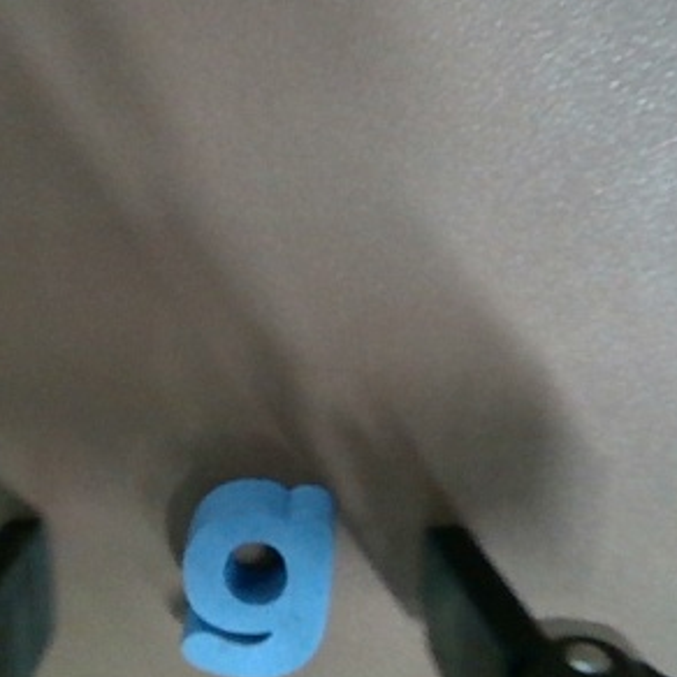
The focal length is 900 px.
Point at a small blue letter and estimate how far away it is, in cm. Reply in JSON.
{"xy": [260, 541], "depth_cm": 13.9}
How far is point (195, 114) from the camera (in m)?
0.130
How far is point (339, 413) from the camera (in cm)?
14.2
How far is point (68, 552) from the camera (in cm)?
15.0
